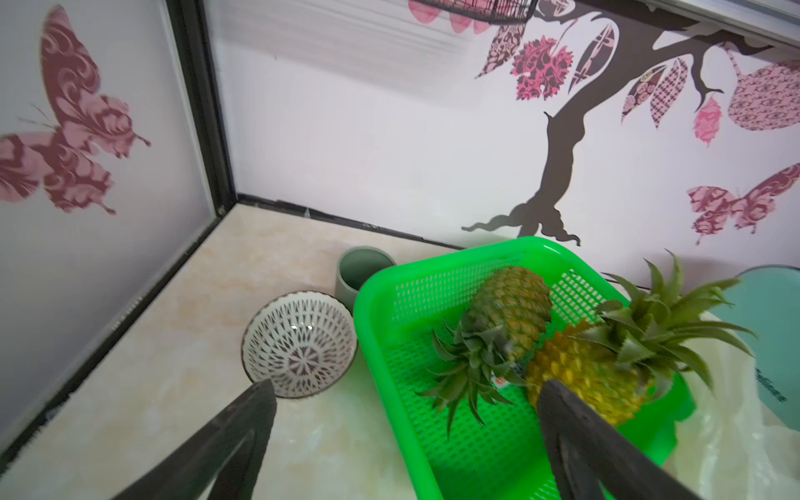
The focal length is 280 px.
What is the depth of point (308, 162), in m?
0.49
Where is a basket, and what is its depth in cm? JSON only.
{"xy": [490, 462], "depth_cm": 29.3}
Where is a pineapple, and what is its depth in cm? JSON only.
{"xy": [498, 330], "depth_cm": 31.7}
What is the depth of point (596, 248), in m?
0.58
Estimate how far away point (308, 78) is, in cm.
41.4
